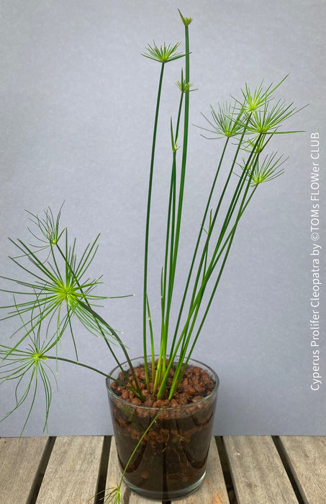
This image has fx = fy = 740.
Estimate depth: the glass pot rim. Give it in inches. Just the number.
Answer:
31.5
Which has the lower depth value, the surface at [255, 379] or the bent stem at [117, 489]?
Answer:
bent stem at [117, 489]
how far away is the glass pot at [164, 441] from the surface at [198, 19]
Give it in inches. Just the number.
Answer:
20.2
